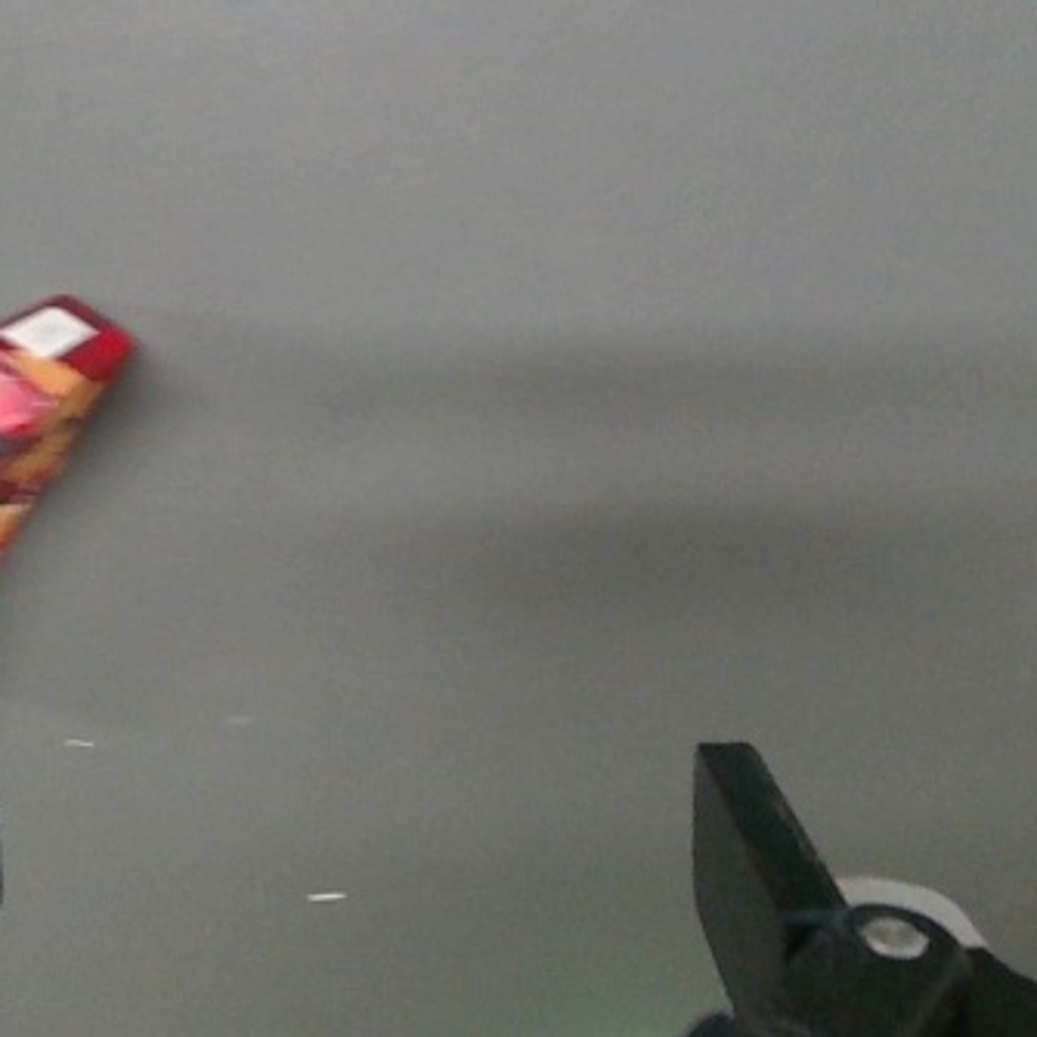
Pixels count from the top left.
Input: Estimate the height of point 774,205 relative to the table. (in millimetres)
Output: 0mm
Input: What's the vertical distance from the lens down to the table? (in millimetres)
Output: 533mm
